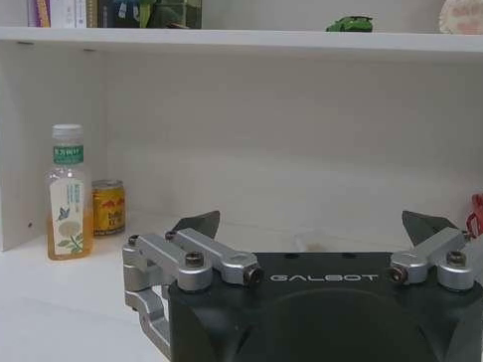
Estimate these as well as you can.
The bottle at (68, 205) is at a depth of 58.2 centimeters.
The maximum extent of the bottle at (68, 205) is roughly 20.5 centimeters.
